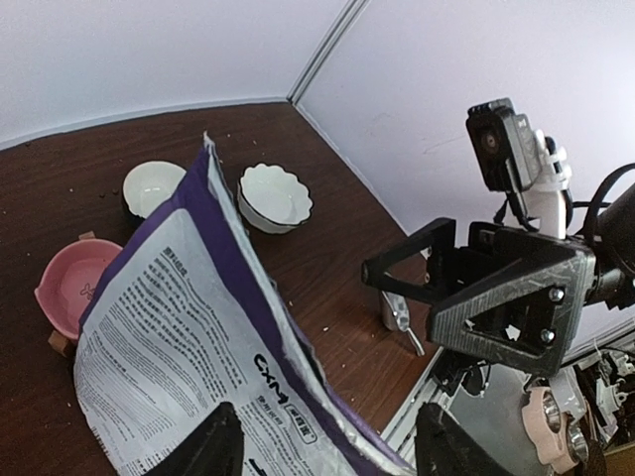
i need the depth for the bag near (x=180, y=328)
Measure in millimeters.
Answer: 185 millimeters
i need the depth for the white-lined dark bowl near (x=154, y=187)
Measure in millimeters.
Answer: 447 millimeters
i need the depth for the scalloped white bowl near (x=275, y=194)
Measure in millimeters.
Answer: 598 millimeters
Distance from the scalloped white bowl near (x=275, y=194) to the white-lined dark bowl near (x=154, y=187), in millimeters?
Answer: 222 millimeters
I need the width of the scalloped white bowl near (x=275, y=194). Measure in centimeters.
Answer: 13.2 centimeters
